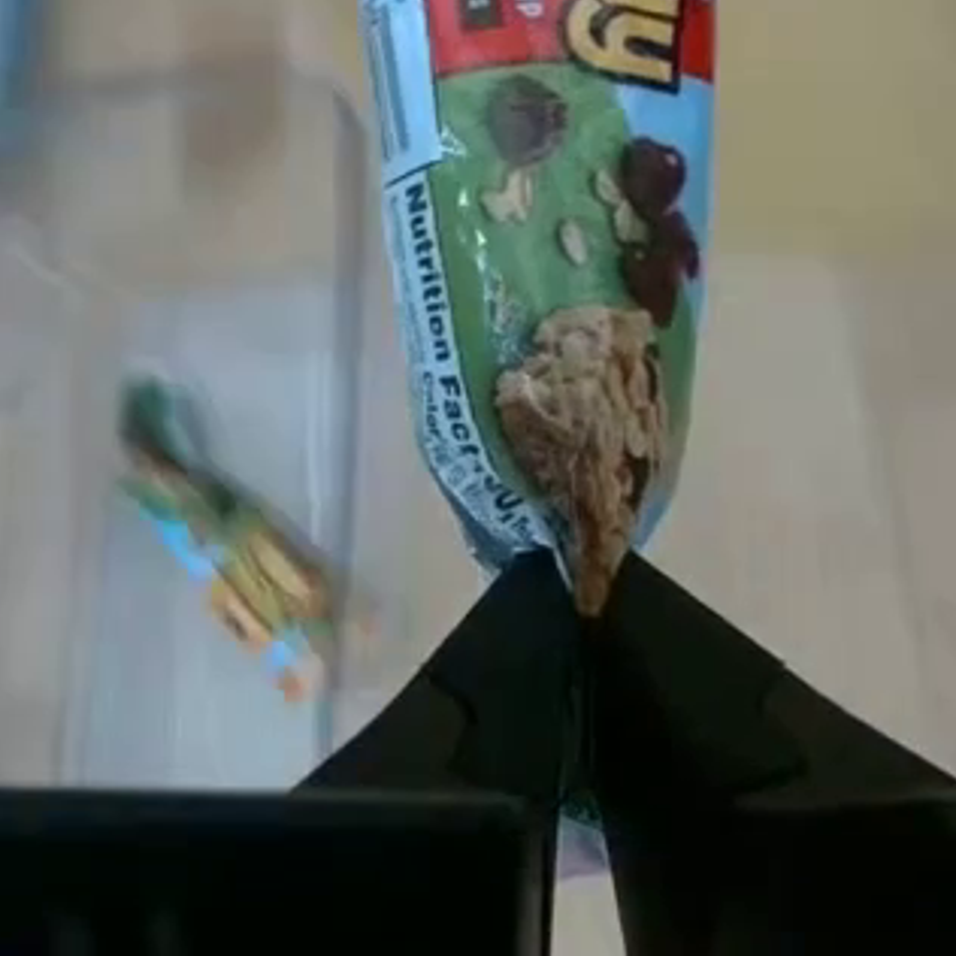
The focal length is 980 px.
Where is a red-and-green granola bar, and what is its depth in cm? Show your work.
Position in the image: (540, 170)
Endpoints: (391, 240), (706, 240)
Apparent size = 706 - 391 = 315 px
True size: about 3.2 cm
Distance = focal length * true size / apparent size = 980 * 3.2 / 315 = 10.0 cm
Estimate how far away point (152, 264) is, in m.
0.378
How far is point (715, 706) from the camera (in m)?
0.067
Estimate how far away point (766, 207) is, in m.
0.316
